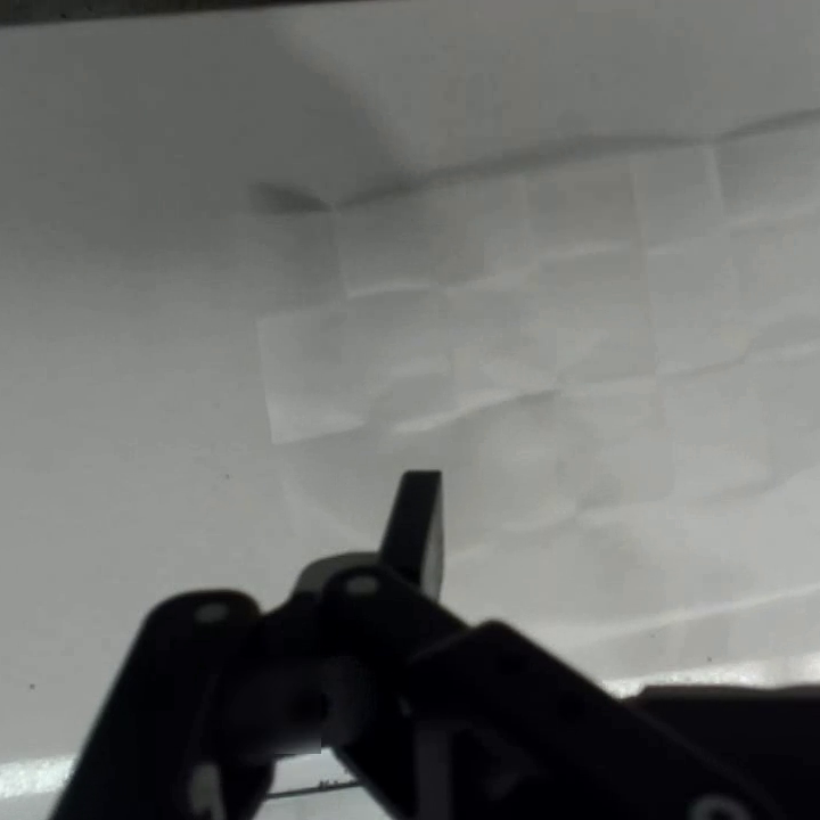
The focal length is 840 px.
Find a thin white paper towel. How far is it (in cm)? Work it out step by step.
Location: (611, 331)
Opposite edges: (568, 163), (646, 628)
Span in the image = sqrt((646 - 568)**2 + (628 - 163)**2) = 471 px
True span ~ 12.7 cm
Distance = focal length * true span / span in the image = 840 * 12.7 / 471 = 22.6 cm
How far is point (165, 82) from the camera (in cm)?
20.4
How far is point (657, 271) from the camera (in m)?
0.219
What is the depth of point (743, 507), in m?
0.230
